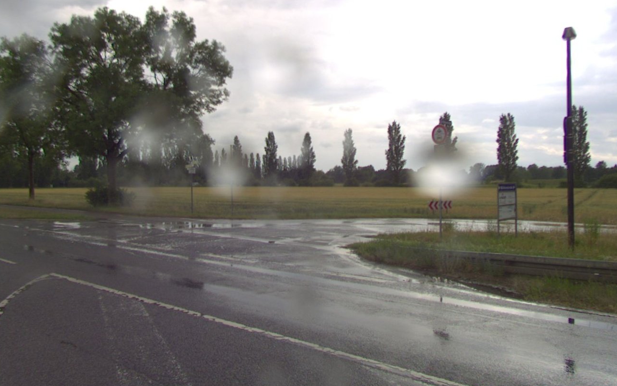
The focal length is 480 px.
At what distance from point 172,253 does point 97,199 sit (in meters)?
22.7

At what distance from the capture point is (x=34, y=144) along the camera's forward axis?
35.8 m

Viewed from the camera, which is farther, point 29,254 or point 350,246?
point 350,246

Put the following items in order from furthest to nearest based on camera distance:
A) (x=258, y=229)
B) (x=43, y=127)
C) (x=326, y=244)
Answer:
(x=43, y=127)
(x=258, y=229)
(x=326, y=244)

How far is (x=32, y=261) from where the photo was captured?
359 inches

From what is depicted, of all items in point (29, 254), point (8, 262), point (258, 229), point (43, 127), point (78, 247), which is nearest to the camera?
point (8, 262)

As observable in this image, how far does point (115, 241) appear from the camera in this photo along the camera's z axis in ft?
43.8

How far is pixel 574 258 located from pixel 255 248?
691 centimetres

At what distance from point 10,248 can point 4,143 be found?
28.9m

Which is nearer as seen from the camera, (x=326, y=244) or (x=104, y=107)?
(x=326, y=244)

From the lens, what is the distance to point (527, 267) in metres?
8.26

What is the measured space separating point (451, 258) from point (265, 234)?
8185mm

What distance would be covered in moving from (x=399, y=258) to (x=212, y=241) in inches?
234

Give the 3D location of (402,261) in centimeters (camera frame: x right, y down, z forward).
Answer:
(189, 134, 987)

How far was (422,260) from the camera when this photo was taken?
9.32m

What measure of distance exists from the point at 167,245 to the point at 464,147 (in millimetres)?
9168

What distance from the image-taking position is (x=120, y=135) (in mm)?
25132

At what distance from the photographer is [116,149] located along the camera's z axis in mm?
30412

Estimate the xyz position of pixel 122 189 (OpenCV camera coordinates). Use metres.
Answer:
(-12.34, -0.19, 30.79)

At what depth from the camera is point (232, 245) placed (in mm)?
12539

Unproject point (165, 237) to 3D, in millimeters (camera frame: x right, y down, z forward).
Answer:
(-4466, 1348, 14608)

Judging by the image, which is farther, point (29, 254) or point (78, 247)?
point (78, 247)

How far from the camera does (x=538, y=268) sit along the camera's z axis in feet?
26.6
